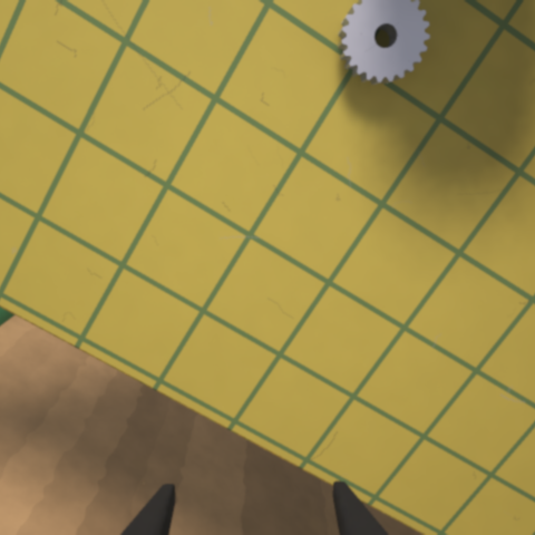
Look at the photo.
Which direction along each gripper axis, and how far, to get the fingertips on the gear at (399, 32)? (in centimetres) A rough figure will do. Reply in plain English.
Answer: Your fingertips get to the gear at (399, 32) if you move the hand 6 centimeters right, 12 centimeters up and 12 centimeters forward.
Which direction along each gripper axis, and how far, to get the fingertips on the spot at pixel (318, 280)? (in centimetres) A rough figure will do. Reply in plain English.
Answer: Your fingertips get to the spot at pixel (318, 280) if you move the hand 3 centimeters right, 1 centimeter up and 14 centimeters forward.
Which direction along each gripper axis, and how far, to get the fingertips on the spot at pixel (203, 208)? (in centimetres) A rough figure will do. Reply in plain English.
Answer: Your fingertips get to the spot at pixel (203, 208) if you move the hand 3 centimeters left, 5 centimeters up and 14 centimeters forward.
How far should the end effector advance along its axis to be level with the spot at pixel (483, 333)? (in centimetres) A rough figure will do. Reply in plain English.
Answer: Measured along the approach axis, the fingertips are short of the spot at pixel (483, 333) by 14 centimeters.
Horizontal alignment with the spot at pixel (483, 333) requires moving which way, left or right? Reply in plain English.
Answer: To bring the tool in line with the spot at pixel (483, 333), nudge it right.
